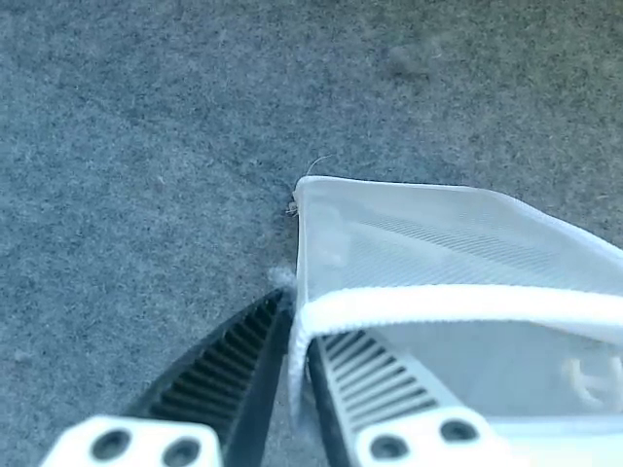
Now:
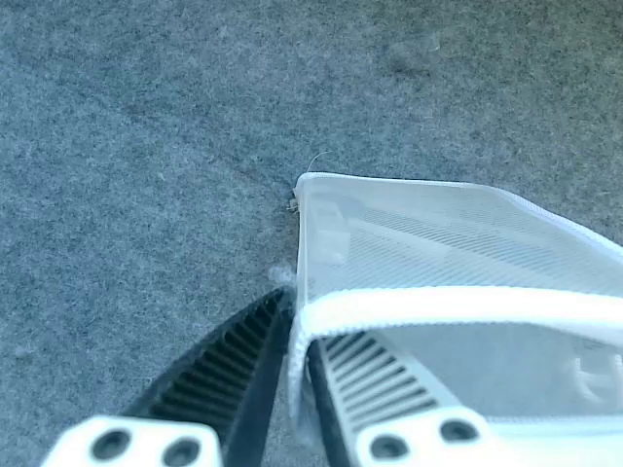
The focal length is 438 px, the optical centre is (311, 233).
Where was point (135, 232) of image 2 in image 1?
[135, 235]
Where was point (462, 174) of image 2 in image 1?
[461, 178]
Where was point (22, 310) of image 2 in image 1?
[22, 314]
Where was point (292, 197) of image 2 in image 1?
[291, 200]
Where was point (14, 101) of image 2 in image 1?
[13, 105]
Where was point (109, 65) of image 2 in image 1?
[108, 69]
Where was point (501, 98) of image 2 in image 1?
[500, 102]
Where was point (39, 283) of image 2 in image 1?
[38, 287]
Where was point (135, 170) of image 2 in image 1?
[135, 174]
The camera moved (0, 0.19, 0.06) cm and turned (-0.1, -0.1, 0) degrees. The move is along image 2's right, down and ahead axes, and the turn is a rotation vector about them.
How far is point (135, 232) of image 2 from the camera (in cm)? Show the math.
Match in image 1: (135, 235)
Lens distortion: small
Without the rotation = (135, 235) rotated by (0.1, 0.1, 0) degrees = (136, 234)
Disparity in y = 234 - 232 = 2 px, too small to triangulate
Depth by eye: about 28.2 cm
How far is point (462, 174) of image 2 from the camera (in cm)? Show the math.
Match in image 1: (461, 178)
Lens distortion: small
Without the rotation = (461, 178) rotated by (0.1, 0.1, 0) degrees = (462, 177)
Disparity in y = 177 - 174 = 3 px, too small to triangulate
Depth by eye: about 29.7 cm
